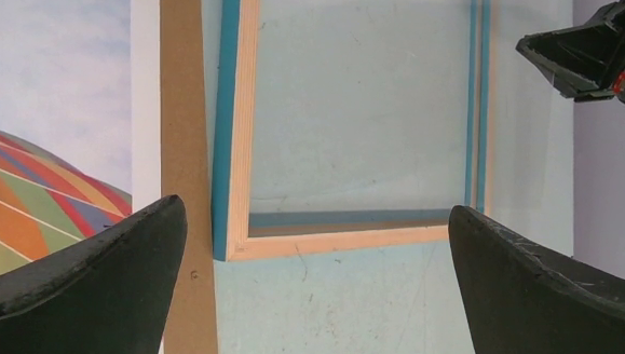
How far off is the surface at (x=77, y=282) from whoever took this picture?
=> 3in
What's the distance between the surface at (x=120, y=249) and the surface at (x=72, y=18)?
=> 7in
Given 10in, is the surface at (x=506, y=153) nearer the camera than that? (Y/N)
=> N
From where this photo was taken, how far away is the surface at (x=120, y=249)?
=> 4in
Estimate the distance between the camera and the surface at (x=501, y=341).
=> 4in
